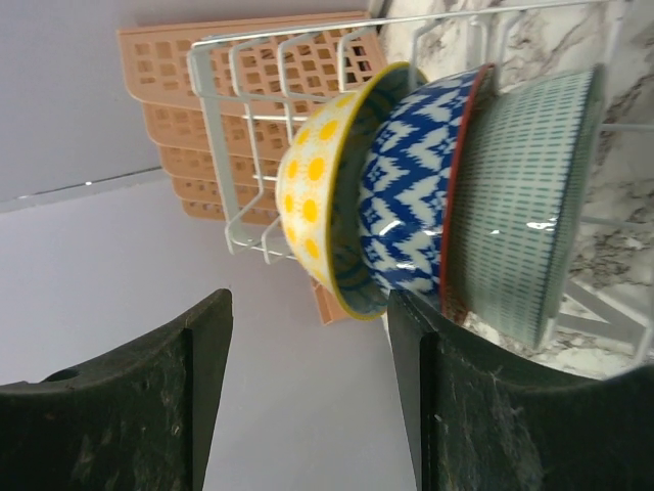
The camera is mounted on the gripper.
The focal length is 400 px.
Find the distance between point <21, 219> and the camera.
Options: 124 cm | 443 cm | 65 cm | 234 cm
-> 65 cm
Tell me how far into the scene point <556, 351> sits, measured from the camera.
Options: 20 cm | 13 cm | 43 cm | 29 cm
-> 29 cm
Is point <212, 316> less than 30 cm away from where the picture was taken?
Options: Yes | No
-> Yes
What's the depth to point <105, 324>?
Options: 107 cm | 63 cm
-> 63 cm
